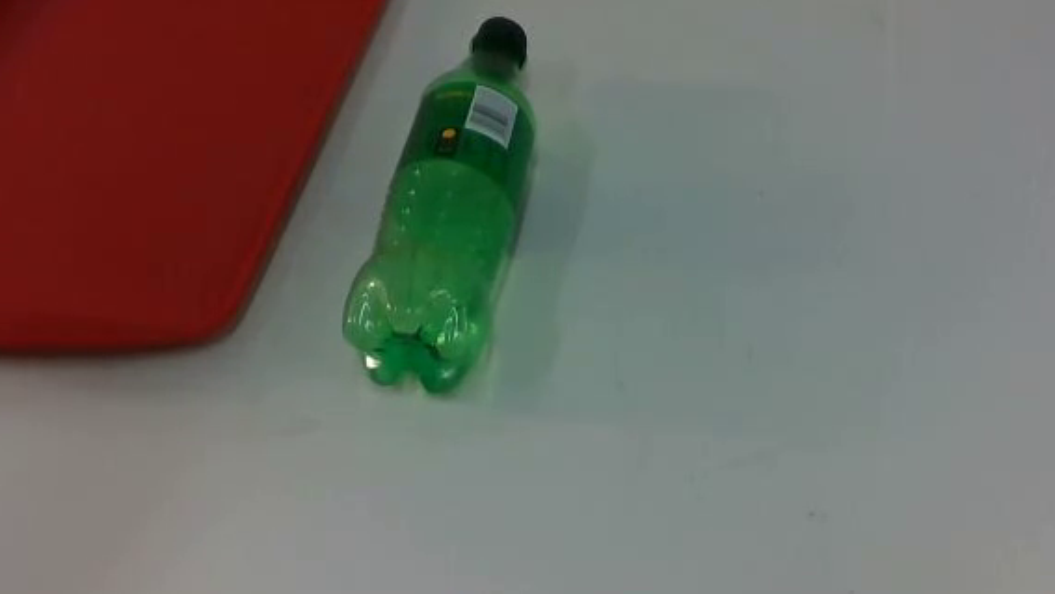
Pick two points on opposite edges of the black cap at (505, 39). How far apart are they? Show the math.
True size ≈ 2.7 cm
Edge pixels: (478, 30), (525, 47)
Apparent size = √((525 - 478)² + (47 - 30)²) = 50 px
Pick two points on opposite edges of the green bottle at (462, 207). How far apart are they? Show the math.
True size ≈ 6.1 cm
Edge pixels: (391, 184), (517, 225)
Apparent size = √((517 - 391)² + (225 - 184)²) = 133 px
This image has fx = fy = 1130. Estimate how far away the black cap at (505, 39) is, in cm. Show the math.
Depth = focal length × true size / apparent size = 1130 × 2.7 / 50 = 61.0 cm
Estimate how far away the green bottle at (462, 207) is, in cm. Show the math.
Depth = focal length × true size / apparent size = 1130 × 6.1 / 133 = 51.8 cm
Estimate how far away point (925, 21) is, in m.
0.68
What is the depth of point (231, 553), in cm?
45.8
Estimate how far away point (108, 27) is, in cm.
70.5
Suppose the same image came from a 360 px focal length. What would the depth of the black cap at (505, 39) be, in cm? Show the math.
Depth = focal length × true size / apparent size = 360 × 2.7 / 50 = 19.4 cm
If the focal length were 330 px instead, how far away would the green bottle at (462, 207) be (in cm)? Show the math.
Depth = focal length × true size / apparent size = 330 × 6.1 / 133 = 15.1 cm
